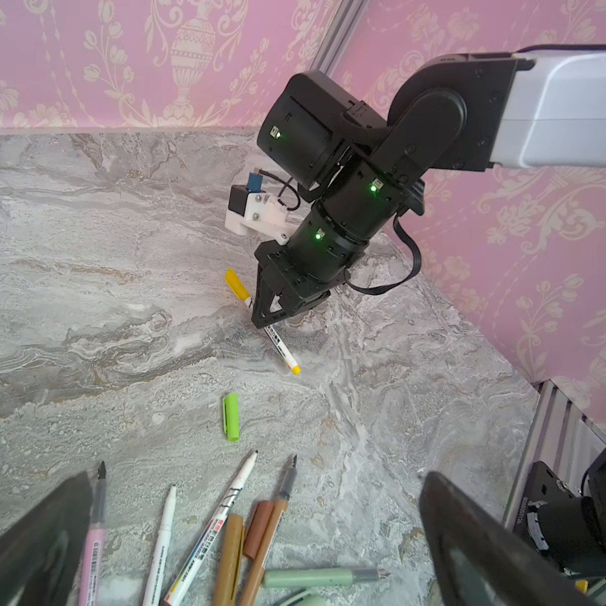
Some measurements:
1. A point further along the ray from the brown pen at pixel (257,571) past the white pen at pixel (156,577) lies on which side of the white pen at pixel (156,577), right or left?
left
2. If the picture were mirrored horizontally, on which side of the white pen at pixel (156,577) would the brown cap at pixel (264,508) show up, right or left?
left
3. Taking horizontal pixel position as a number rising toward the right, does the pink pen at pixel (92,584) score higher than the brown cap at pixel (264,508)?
no
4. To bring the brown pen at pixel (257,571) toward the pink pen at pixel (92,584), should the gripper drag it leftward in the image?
yes
